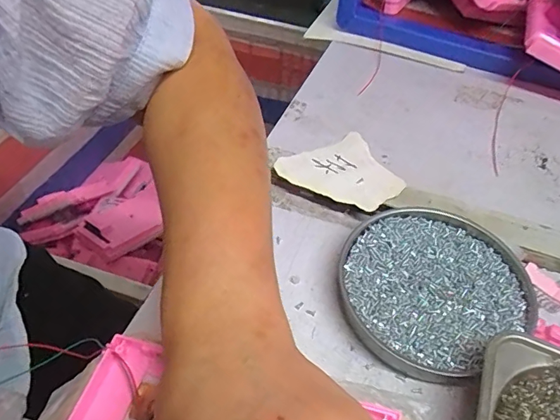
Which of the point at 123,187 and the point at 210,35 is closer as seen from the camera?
the point at 210,35

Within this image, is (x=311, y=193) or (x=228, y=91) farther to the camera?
(x=311, y=193)

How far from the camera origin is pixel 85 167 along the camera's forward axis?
1.299 m

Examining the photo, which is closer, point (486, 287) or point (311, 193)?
point (486, 287)

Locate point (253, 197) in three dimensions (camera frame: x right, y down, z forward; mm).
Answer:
(-14, -7, 251)

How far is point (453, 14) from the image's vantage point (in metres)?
0.612

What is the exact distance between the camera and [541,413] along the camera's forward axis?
0.807ft

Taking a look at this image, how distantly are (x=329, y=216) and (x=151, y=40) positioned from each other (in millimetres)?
198

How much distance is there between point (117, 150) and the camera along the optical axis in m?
1.282

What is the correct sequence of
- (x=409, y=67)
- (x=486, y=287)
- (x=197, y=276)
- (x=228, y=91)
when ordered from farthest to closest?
(x=409, y=67), (x=486, y=287), (x=228, y=91), (x=197, y=276)

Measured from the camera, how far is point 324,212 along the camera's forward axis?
39.7 centimetres

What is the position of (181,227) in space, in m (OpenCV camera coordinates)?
(-0.049, 0.009, 0.230)

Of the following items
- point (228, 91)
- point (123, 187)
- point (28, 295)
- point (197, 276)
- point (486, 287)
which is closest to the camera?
point (197, 276)

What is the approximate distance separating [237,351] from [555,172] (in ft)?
1.262

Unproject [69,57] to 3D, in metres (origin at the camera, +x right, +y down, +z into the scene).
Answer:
(-0.111, -0.080, 0.247)

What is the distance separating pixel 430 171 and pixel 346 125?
94 millimetres

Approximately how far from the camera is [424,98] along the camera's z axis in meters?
0.504

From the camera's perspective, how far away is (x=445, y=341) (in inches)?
11.90

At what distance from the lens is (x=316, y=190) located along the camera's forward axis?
385 millimetres

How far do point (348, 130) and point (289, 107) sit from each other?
68 millimetres

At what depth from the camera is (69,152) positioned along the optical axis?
1.063 meters

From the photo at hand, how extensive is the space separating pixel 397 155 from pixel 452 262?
127mm

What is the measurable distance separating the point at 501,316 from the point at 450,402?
0.071 metres
